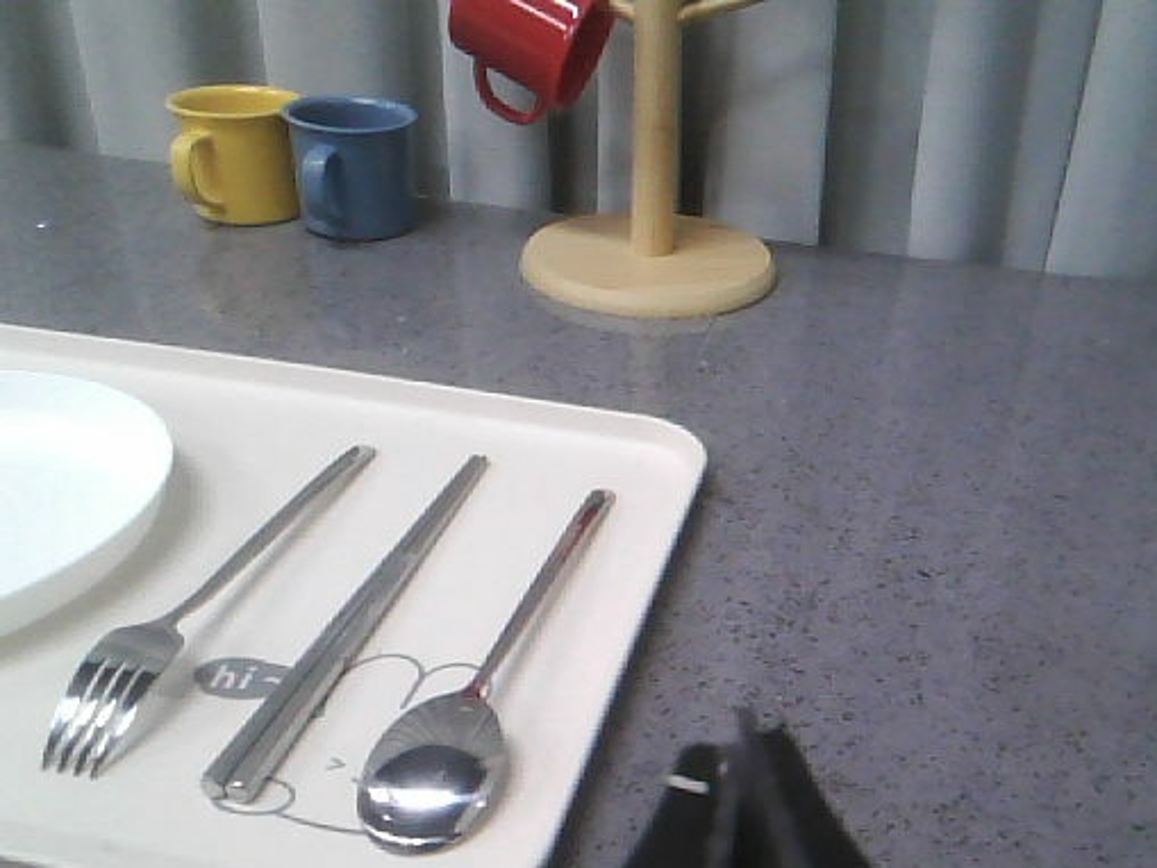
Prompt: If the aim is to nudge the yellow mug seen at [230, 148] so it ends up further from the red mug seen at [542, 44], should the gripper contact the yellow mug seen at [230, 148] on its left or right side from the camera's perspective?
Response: Right

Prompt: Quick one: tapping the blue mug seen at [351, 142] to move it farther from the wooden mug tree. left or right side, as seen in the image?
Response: Right

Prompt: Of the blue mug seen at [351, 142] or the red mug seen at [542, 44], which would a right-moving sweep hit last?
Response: The red mug

